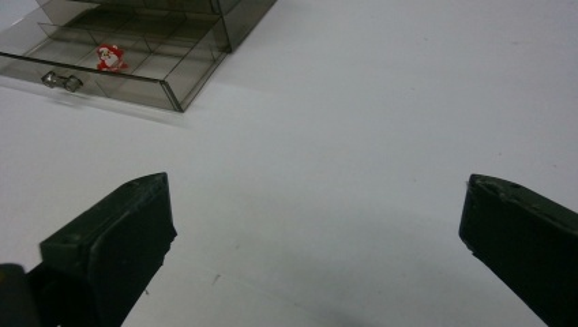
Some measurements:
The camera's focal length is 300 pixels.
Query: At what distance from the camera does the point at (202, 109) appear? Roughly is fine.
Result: 23 centimeters
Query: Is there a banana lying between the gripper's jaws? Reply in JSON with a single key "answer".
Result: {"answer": "no"}
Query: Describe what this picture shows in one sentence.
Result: Two dark gripper jaws reach over a white surface, with an open see-through drawer holding a small red-and-white item at the upper left.
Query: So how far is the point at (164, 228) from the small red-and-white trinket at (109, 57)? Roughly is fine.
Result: 25 centimeters
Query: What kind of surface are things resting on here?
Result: A plain white surface
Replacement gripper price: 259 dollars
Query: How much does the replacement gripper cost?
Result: The replacement gripper costs 259 dollars.
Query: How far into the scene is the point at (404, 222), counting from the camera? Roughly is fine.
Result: 16 centimeters
